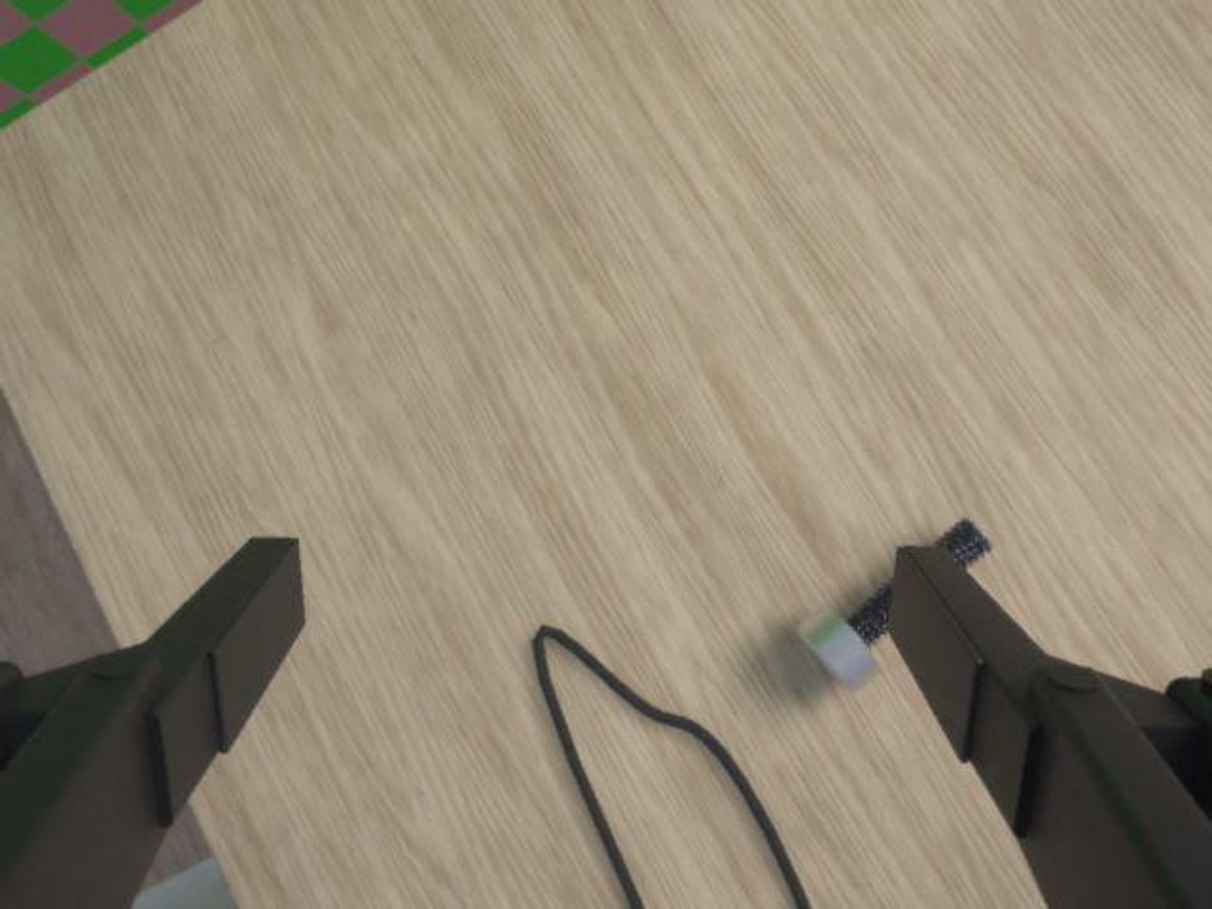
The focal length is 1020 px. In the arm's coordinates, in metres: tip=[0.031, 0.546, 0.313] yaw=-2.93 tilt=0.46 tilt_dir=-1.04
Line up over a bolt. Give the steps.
Bolt: pixel (864, 625)
Spot straight below the gripper: (699, 583)
Offset right in the picture: about 0.058 m
Offset up in the picture: about -0.015 m
Picture right, in the arm's axes = (cos(yaw), sin(yaw)) = (cos(-2.93), sin(-2.93)) = (-0.978, -0.210)
Picture up, in the arm's axes = (-sin(yaw), cos(yaw)) = (0.210, -0.978)
Move = offset right * picture right + offset up * picture up = 0.058 * (-0.978, -0.210) + (-0.015) * (0.210, -0.978) = (-0.060, 0.002) m
Target = tip + move = (0.031, 0.546) + (-0.060, 0.002) = (-0.029, 0.548) m
Length of the move = sqrt((-0.060)^2 + 0.002^2) = 0.060 m
Lined up before the move (within 0.02 m)? 0.060 >= 0.02, so no
